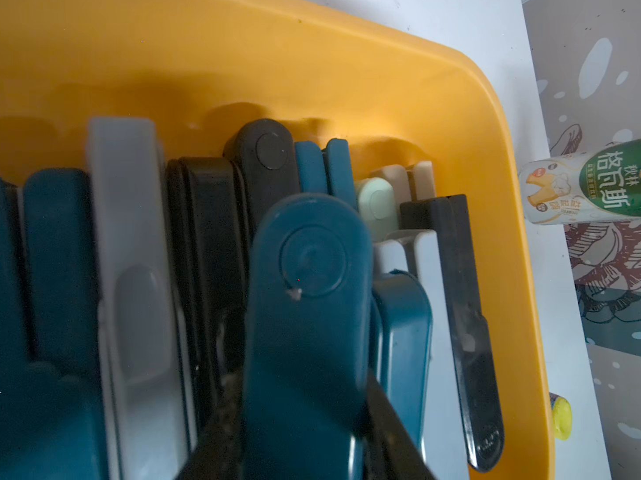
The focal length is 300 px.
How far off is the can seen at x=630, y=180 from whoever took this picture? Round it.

24 cm

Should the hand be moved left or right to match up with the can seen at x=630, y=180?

Right

